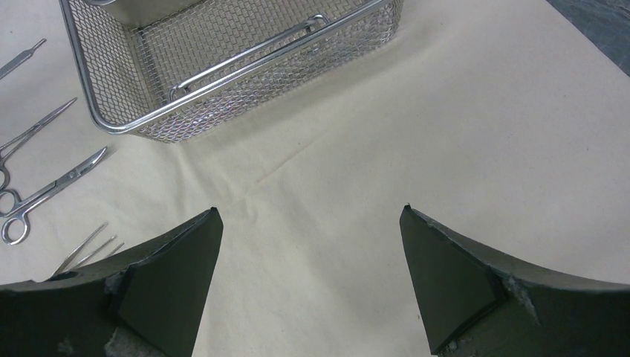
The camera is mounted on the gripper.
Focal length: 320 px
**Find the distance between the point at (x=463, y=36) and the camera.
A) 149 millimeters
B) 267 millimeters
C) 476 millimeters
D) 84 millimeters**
B)

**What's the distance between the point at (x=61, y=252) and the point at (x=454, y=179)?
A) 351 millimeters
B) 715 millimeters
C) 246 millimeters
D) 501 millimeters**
A)

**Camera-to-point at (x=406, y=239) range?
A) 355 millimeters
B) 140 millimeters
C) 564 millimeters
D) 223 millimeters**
B)

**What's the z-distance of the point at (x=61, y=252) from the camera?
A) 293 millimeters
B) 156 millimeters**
A)

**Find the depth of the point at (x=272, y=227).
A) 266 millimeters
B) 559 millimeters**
A)

